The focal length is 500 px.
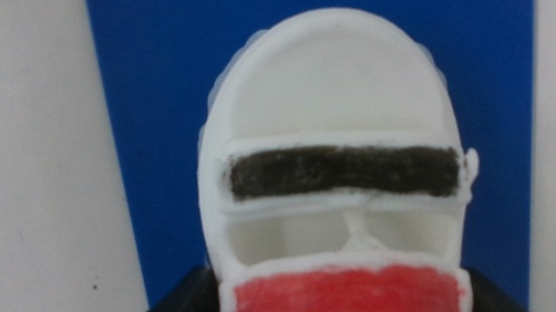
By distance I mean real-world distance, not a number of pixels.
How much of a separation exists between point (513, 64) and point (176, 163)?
0.287 feet

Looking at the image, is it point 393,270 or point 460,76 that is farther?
point 460,76

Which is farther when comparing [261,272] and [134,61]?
[134,61]

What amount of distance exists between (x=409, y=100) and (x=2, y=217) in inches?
4.04

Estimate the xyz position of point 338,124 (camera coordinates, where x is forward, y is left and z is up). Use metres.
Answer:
(0.101, -0.012, 0.006)

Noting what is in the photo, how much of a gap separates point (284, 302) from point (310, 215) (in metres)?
0.017

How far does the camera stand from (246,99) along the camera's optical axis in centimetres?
10.3

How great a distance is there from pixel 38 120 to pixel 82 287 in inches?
1.73

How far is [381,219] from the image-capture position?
0.095 meters

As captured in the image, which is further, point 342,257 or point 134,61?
point 134,61

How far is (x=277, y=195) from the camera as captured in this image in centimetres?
9.4

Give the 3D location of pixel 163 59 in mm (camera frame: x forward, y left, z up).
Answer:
(123, 28, 23)

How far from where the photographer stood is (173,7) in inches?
4.76

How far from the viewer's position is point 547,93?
0.403ft

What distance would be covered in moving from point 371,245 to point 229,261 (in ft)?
0.090

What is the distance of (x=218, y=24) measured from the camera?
0.122 m

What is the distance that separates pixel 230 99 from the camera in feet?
0.340

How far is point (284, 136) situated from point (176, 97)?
0.040 m

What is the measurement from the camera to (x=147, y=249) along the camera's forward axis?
0.427 feet

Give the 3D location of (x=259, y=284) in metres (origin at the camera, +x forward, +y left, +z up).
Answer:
(0.088, 0.003, -0.023)

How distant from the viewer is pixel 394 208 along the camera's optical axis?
9.4cm
